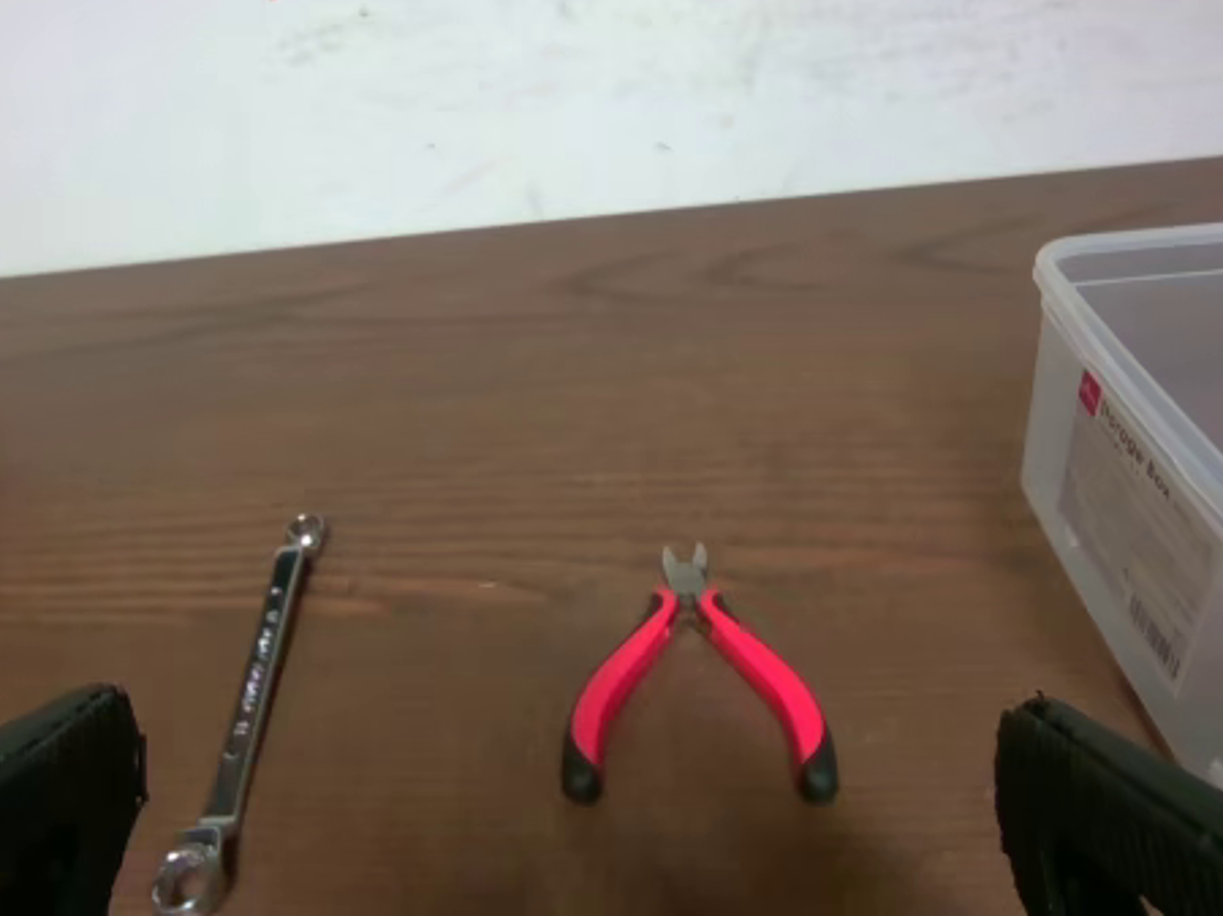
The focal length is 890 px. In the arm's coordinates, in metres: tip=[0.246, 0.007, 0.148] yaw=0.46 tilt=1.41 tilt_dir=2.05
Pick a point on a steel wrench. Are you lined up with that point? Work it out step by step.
Steel wrench: at (254, 699)
Going straight down, the gripper lands: below the picture
Offset right in the picture ≈ -0.127 m
Offset up in the picture ≈ 0.133 m
Picture right, in the arm's axes = (cos(yaw), sin(yaw)) = (cos(0.46), sin(0.46)) = (0.896, 0.444)
Picture up, in the arm's axes = (-sin(yaw), cos(yaw)) = (-0.444, 0.896)
Move = offset right × picture right + offset up × picture up = -0.127 × (0.896, 0.444) + 0.133 × (-0.444, 0.896) = (-0.173, 0.063) m
New position = tip + move = (0.246, 0.007) + (-0.173, 0.063) = (0.073, 0.070) m
Length of the move = √((-0.173)² + 0.063²) = 0.184 m
Lined up (within 0.02 m)? 0.184 ≥ 0.02, so no
